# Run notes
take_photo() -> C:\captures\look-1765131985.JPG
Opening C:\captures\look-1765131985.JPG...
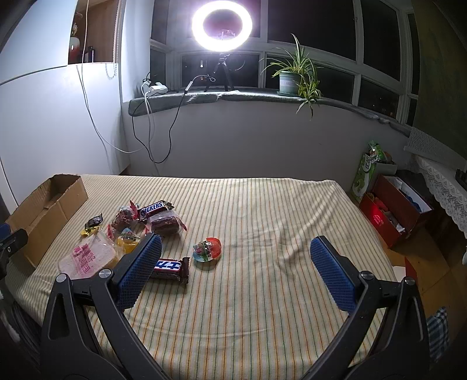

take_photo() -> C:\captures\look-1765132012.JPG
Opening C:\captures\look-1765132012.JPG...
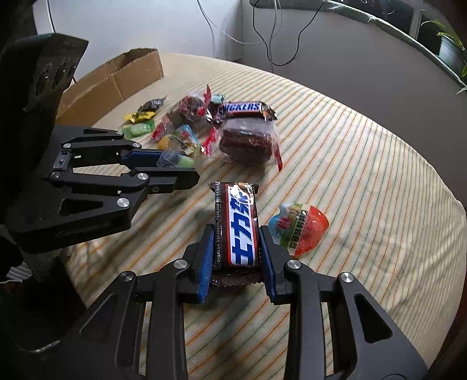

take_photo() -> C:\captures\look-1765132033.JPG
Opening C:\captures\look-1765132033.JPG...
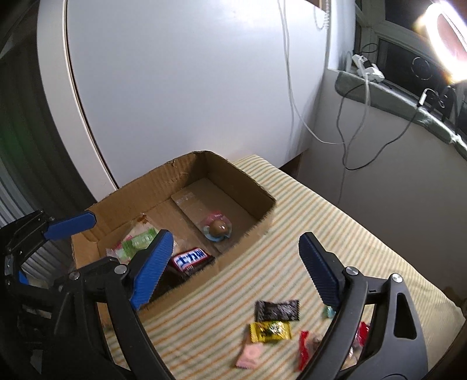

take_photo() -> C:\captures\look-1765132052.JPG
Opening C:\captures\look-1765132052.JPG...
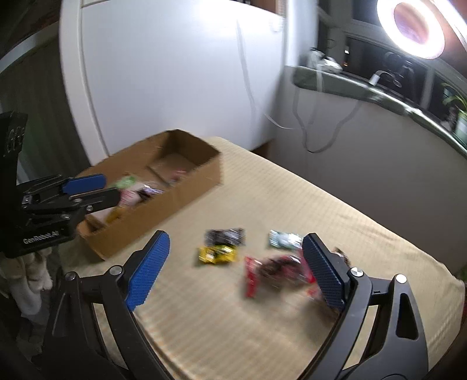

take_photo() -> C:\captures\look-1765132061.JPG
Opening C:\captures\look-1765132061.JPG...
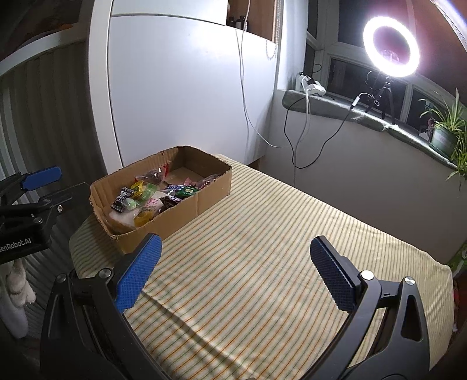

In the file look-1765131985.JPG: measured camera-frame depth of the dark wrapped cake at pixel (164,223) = 10.7 in
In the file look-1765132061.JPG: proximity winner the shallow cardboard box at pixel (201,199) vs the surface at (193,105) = the shallow cardboard box at pixel (201,199)
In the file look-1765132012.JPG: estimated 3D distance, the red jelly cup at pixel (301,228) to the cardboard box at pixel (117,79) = 13.3 in
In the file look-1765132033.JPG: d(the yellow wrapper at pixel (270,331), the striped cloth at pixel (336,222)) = 7.7 in
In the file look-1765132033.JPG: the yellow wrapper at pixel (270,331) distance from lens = 5.8 in
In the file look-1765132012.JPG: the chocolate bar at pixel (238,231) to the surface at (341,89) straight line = 23.9 in
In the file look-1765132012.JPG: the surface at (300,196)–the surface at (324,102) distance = 6.8 in
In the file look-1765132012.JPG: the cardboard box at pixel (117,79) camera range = 8.6 in
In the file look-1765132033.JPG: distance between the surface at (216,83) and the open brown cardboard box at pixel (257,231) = 9.3 in
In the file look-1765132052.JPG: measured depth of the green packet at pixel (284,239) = 9.3 in
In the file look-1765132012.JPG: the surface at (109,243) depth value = 5.1 in
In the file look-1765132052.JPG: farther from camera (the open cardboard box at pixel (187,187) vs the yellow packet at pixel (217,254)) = the open cardboard box
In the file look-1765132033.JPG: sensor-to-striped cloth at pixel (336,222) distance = 10.1 in
